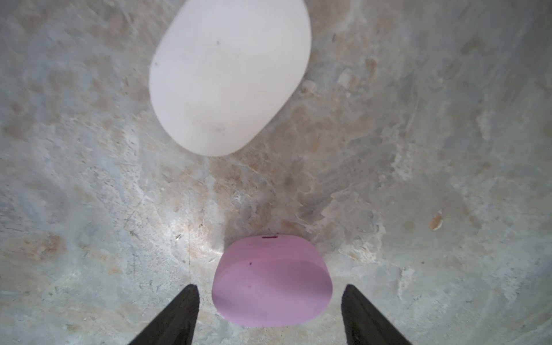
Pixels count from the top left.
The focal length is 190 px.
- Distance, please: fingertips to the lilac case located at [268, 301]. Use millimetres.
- 4 mm.
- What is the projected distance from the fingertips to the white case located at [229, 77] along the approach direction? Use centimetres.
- 1.1 cm.
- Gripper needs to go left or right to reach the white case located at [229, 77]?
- Left.
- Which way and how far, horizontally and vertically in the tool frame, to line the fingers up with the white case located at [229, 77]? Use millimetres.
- Left 14 mm, up 88 mm.
